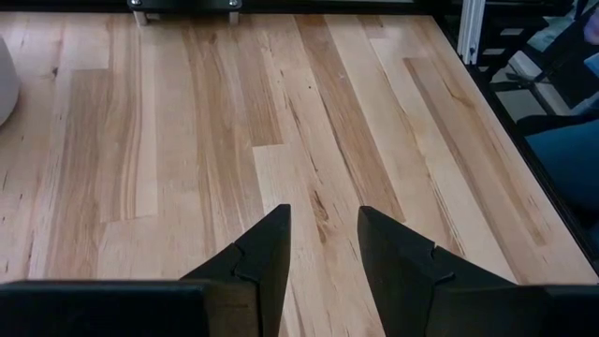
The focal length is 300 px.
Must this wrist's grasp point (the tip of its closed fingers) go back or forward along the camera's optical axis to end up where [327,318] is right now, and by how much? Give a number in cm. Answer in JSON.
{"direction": "forward", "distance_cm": 13.1}

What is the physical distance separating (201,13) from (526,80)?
238.7 centimetres

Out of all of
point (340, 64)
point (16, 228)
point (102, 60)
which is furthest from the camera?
point (340, 64)

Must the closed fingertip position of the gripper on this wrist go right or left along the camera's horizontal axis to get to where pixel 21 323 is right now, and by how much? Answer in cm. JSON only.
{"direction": "left", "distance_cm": 4.3}

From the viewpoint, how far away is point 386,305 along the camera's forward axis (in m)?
0.085

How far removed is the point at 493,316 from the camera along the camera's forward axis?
0.146ft

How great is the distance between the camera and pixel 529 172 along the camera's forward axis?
35.3 centimetres

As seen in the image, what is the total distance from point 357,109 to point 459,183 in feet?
0.453

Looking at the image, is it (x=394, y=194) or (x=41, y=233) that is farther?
(x=394, y=194)

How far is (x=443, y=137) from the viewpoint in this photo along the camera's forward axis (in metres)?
0.356

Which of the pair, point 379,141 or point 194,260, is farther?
point 379,141

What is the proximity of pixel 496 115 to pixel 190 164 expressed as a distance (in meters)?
0.379

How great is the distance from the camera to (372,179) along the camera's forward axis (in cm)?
31.0

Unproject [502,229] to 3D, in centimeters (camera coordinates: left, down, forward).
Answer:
(-20.5, 5.9, 30.8)

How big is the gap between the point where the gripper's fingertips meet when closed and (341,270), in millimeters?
166

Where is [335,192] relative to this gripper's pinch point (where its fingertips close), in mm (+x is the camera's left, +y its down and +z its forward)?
(-23, 1, 186)

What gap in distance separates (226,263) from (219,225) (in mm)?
205

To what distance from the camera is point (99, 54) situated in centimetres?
32.7

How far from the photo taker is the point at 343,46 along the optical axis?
0.403 m

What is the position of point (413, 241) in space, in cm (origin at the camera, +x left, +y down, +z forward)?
(-2.8, 1.7, 7.6)

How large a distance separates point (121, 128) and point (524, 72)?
8.401 ft

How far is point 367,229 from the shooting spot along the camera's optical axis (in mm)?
96

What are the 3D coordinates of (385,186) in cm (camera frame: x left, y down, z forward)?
(-8.5, 1.5, 30.8)

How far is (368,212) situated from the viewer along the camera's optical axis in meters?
0.099

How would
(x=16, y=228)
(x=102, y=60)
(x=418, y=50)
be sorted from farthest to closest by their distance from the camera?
1. (x=418, y=50)
2. (x=102, y=60)
3. (x=16, y=228)

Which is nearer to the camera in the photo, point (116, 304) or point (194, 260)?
point (116, 304)

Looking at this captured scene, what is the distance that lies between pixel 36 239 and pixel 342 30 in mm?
407
